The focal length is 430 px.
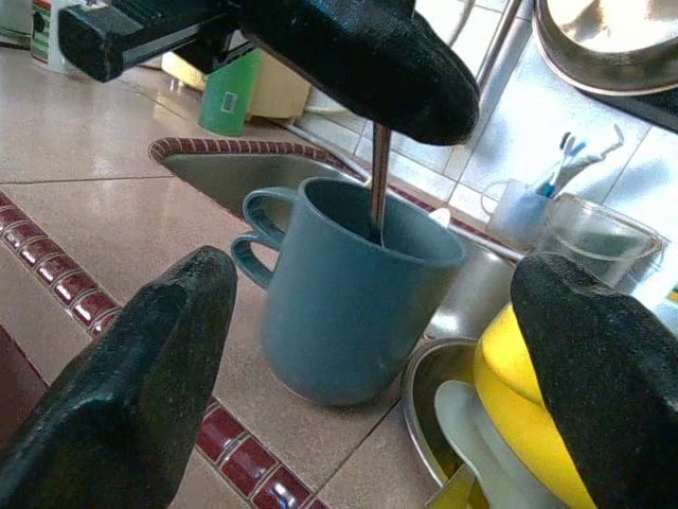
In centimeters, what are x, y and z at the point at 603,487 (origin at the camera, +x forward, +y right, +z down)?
(6.7, 4.1, 3.7)

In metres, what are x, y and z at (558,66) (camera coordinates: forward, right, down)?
(0.557, 0.284, -0.239)

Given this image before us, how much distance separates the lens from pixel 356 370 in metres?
0.205

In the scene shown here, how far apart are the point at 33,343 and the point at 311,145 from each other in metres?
0.538

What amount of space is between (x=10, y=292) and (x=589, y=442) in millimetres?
311

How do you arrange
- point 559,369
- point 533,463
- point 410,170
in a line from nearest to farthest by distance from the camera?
point 559,369 → point 533,463 → point 410,170

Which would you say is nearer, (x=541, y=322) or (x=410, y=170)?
(x=541, y=322)

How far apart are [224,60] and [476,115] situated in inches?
3.13

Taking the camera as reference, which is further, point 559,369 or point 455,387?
point 455,387

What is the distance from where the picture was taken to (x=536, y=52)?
596 millimetres

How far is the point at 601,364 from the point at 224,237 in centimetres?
30.3

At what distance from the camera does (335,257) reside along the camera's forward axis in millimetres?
180

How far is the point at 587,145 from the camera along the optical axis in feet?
1.694

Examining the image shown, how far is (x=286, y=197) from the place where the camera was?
0.697ft

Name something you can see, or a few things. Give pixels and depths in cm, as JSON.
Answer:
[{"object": "mug", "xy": [350, 309], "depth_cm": 18.8}]

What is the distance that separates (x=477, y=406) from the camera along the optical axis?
0.669ft

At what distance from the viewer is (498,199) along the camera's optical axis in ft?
2.152

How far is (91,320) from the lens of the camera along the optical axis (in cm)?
22.0
